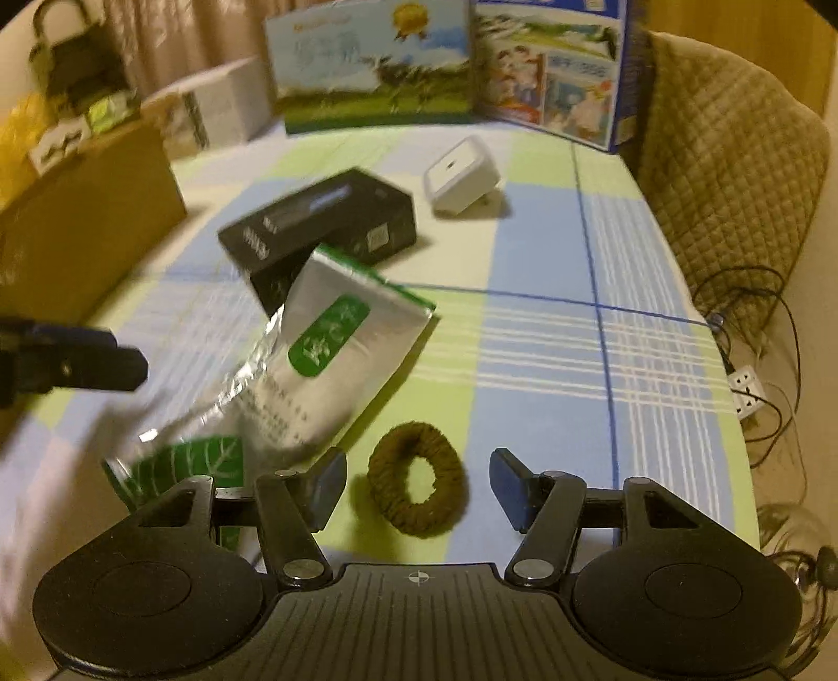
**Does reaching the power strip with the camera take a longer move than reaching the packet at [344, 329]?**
Yes.

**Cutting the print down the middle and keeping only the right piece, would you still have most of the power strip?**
Yes.

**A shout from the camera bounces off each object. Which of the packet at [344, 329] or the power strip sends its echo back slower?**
The power strip.

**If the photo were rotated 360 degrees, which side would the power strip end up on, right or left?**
Right.

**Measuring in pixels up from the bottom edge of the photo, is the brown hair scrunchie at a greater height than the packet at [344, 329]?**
No.

